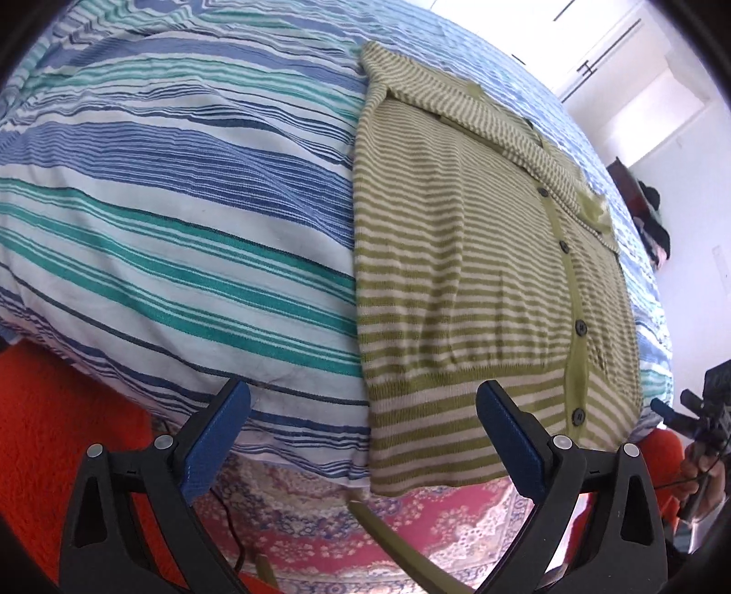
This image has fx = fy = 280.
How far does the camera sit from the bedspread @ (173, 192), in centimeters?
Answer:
Approximately 11.4 centimeters.
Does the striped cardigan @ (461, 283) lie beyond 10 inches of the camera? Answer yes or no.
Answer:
No.
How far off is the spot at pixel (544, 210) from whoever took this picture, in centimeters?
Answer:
Approximately 25.1 centimeters.
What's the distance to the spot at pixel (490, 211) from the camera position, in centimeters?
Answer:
Approximately 20.1 centimeters.
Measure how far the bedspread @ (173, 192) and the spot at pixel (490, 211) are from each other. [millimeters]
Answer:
Approximately 218 millimeters.
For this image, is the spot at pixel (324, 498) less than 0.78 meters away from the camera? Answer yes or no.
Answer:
Yes.
